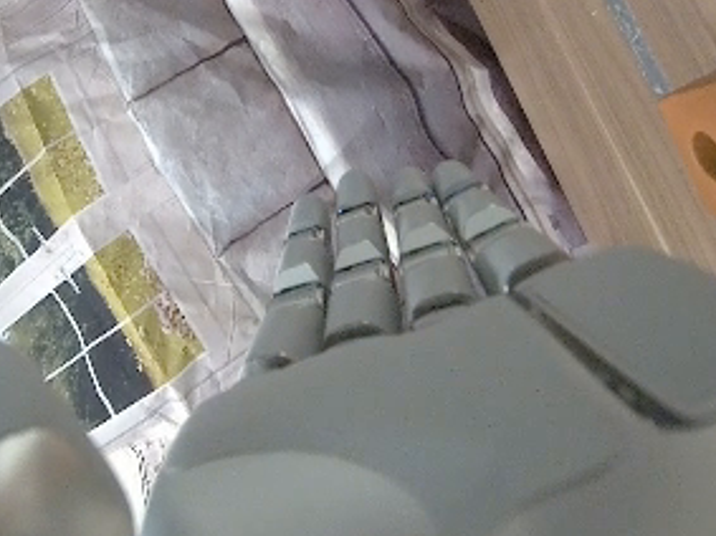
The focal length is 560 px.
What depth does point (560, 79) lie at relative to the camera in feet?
1.524

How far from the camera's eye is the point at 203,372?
2.008 ft

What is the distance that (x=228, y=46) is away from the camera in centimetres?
60.1

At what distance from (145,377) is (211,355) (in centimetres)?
7.3

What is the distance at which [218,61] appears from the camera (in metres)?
0.595

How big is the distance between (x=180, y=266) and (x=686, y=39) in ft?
1.583

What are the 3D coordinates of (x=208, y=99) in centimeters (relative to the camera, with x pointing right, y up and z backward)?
(-16.3, 16.8, -58.3)

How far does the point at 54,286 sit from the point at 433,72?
0.475 metres

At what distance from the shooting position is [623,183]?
0.450m

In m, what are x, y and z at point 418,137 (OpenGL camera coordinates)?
(0.063, 0.133, -0.618)

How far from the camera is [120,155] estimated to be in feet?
1.875

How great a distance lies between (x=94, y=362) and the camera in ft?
1.997

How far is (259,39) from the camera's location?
60.1 cm

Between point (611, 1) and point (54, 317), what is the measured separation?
60.0cm

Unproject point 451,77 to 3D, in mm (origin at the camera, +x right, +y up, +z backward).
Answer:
(99, 193, -616)

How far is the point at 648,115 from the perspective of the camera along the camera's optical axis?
366 mm

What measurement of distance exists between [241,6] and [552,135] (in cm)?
35.7

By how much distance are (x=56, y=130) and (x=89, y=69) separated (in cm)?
7.4
